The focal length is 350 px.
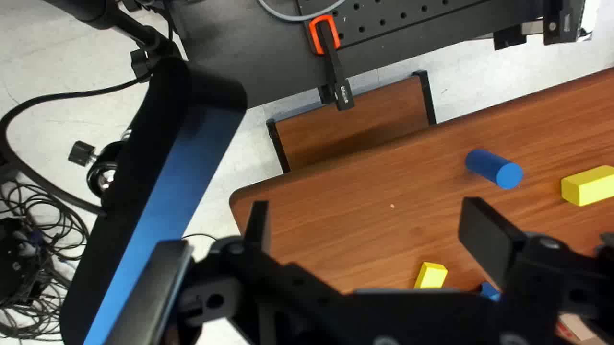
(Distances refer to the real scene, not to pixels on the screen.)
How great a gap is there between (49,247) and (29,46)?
645mm

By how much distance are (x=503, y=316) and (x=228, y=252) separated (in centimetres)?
7.6

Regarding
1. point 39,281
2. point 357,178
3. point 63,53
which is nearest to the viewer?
point 357,178

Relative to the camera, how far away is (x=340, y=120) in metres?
1.185

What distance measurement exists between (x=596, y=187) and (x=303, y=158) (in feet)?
2.780

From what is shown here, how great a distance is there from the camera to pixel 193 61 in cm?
41.7

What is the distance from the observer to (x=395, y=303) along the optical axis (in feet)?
0.296

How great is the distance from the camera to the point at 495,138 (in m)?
0.449

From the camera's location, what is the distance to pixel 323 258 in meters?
0.469

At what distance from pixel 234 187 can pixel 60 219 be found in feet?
1.897

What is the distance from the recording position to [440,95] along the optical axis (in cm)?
126.4

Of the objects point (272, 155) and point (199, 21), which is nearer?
point (199, 21)

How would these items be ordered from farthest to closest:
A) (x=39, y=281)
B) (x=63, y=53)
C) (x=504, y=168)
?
(x=39, y=281)
(x=63, y=53)
(x=504, y=168)

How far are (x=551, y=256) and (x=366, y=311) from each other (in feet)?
0.227

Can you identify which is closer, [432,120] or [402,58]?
[402,58]

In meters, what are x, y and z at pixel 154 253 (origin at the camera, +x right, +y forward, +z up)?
(-0.047, 0.109, -0.025)

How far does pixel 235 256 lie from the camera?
10.9 centimetres

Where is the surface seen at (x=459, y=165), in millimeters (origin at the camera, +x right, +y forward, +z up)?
(198, 455, 10)

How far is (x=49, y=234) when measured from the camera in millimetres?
1183

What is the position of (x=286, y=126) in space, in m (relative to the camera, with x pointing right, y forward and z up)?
(-0.068, 1.167, 0.156)

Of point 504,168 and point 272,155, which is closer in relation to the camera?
point 504,168

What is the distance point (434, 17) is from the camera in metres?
0.428

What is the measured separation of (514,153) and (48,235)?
1.368 m
